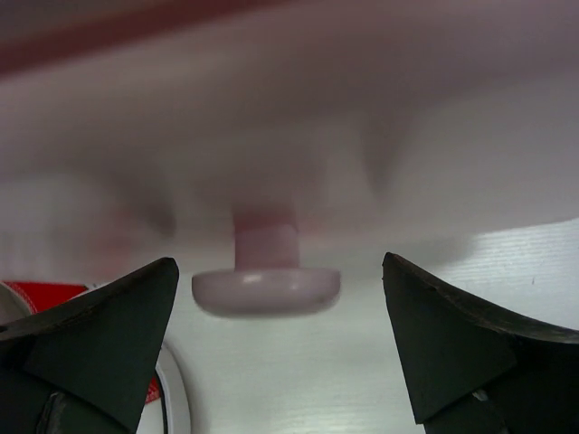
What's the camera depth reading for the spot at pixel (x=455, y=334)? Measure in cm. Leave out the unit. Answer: 8.4
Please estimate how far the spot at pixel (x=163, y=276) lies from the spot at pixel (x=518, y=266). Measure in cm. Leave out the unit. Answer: 26.2
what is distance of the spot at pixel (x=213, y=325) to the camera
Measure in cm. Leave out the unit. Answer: 30.9
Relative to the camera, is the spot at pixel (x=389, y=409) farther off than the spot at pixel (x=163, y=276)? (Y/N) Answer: Y
